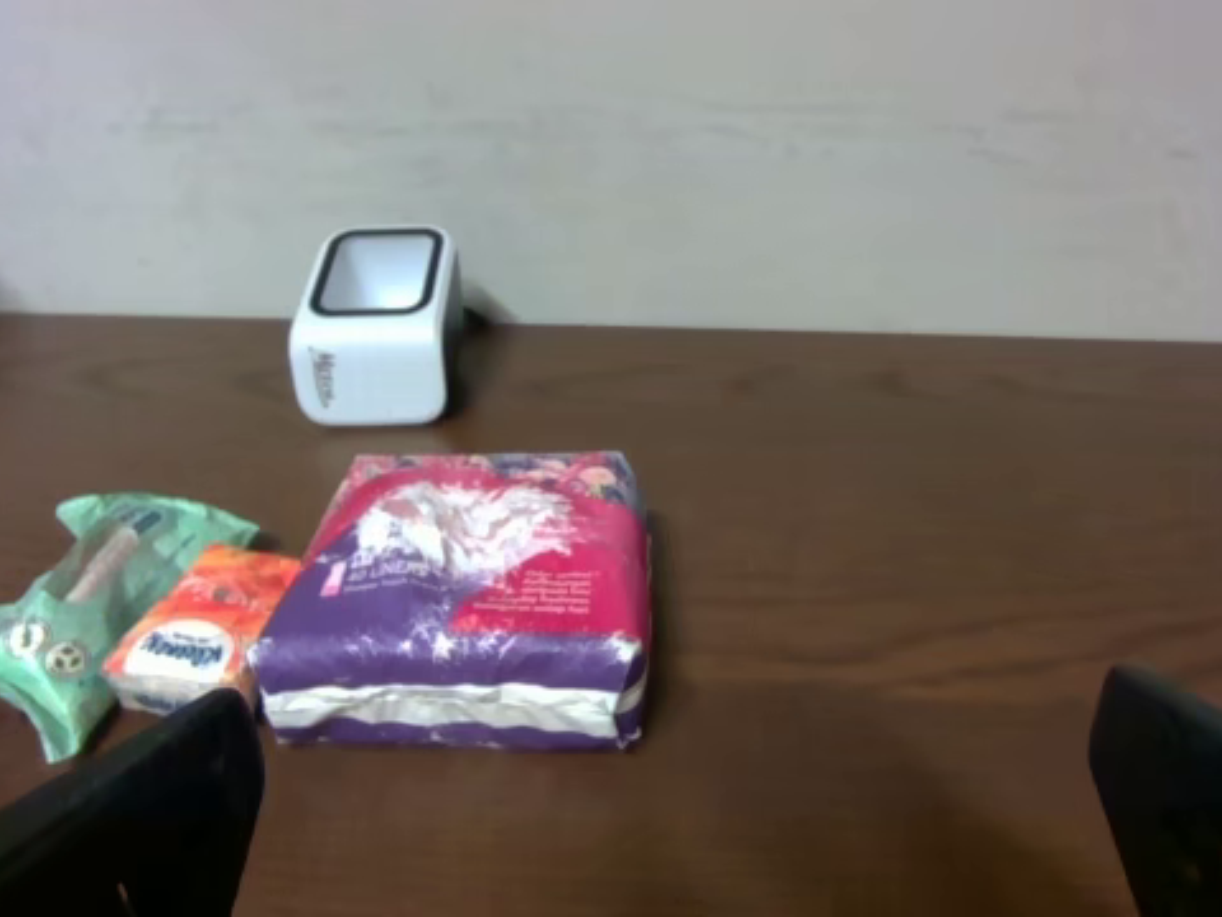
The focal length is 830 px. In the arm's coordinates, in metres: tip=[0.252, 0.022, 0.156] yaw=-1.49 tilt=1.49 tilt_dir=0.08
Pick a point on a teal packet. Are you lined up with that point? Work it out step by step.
Teal packet: pixel (24, 648)
Where the gripper would land if lowered straight down: below the picture
Gap right in the picture ≈ -0.227 m
Gap up in the picture ≈ 0.150 m
Picture right, in the arm's axes = (cos(yaw), sin(yaw)) = (cos(-1.49), sin(-1.49)) = (0.081, -0.997)
Picture up, in the arm's axes = (-sin(yaw), cos(yaw)) = (0.997, 0.081)
Move = gap right · picture right + gap up · picture up = -0.227 · (0.081, -0.997) + 0.150 · (0.997, 0.081) = (0.131, 0.238) m
Target = tip + move = (0.252, 0.022) + (0.131, 0.238) = (0.383, 0.260) m
Distance to move = √(0.131² + 0.238²) = 0.272 m
Lined up (within 0.02 m)? 0.272 ≥ 0.02, so no
